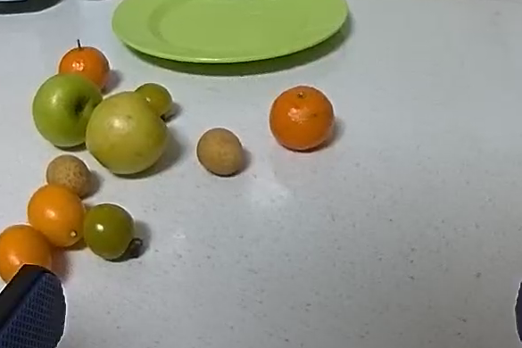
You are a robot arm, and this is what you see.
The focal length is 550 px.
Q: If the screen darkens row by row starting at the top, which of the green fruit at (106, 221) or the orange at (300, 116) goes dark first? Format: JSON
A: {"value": "the orange"}
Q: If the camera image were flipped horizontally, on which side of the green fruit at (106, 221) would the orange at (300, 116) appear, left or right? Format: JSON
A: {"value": "left"}
